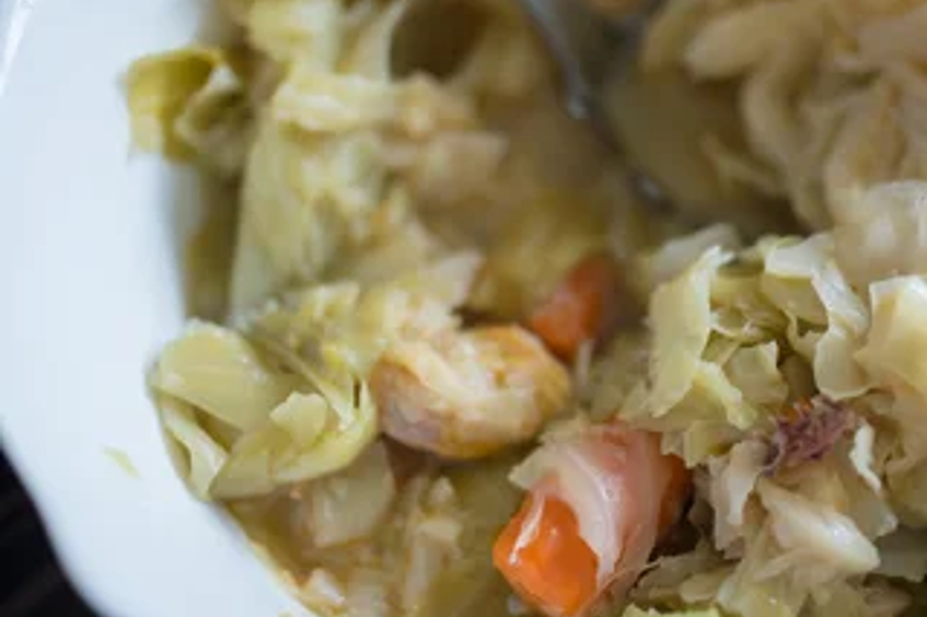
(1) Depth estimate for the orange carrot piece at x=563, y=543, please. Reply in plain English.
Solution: From the lens, the orange carrot piece at x=563, y=543 is about 0.312 m away.
